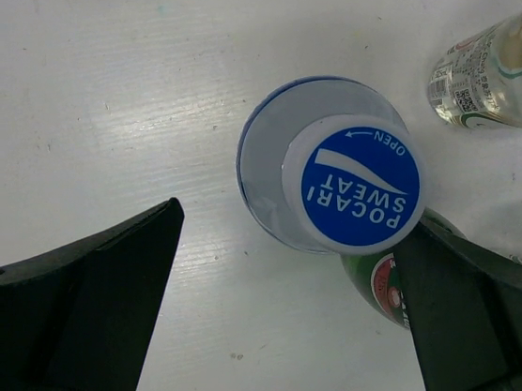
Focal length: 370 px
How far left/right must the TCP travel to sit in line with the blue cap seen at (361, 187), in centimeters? Right 1.9 cm
